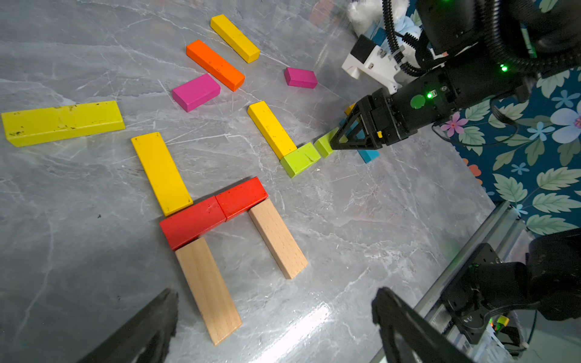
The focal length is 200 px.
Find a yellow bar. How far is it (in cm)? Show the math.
Position in the image: (160, 172)
Endpoints: (144, 135), (179, 210)
Span in the image = sqrt((179 - 144)^2 + (210 - 135)^2) = 83 px
Real span ≈ 9.1 cm
Depth = focal length * real span / span in the image = 200 * 9.1 / 83 = 21.9 cm
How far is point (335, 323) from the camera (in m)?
0.245
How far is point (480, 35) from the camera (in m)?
0.190
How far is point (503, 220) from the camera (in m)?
0.482
